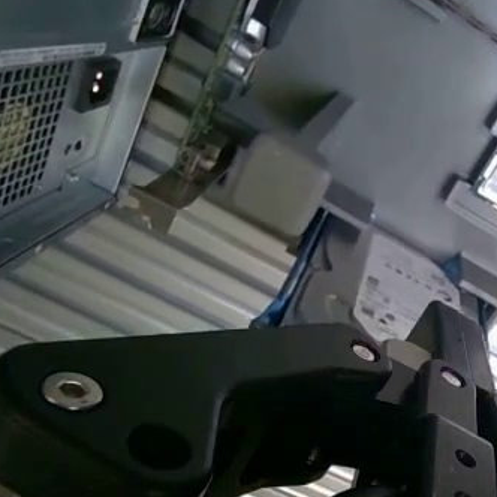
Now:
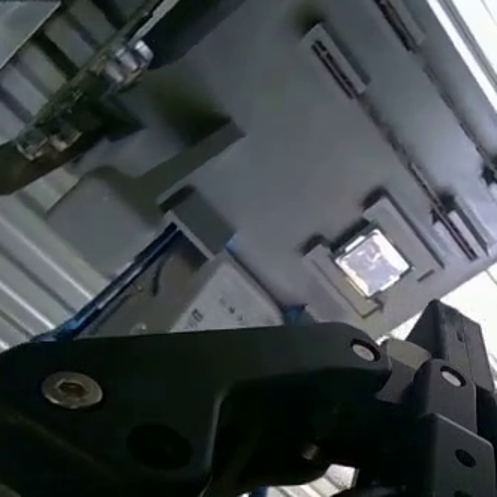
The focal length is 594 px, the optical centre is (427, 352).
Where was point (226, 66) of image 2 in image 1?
[319, 40]
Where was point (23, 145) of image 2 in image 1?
[180, 169]
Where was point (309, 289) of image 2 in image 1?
[458, 234]
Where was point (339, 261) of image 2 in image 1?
[481, 190]
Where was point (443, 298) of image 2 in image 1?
out of view
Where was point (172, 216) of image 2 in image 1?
[319, 199]
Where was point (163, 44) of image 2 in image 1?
[268, 16]
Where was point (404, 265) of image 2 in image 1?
out of view
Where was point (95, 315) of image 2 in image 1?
[291, 294]
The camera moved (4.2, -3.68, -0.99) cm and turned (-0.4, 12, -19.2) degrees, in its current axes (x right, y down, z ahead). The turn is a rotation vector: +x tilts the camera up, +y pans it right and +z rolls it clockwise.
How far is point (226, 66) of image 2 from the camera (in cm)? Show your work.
In image 1: (319, 40)
Lens distortion: small
With the camera's turn undone = (319, 40) rotated by (0.4, -12, 19.2) degrees = (303, -19)
Parallax in y = -19 − 66 = -85 px
Pixels from centre = -19 − 352 = -371 px
Depth = (focal length × move down − pixels from centre × move ahead) / parallax = (594 × (-3.68) − (-371) × (-0.99)) / (-85) = (-2185.92 − 367.29) / (-85) = -2553.21 / (-85) = 30.0 cm
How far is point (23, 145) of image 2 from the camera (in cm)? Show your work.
In image 1: (180, 169)
Lens distortion: too large to triangulate
Depth by eye ≈ 24.8 cm
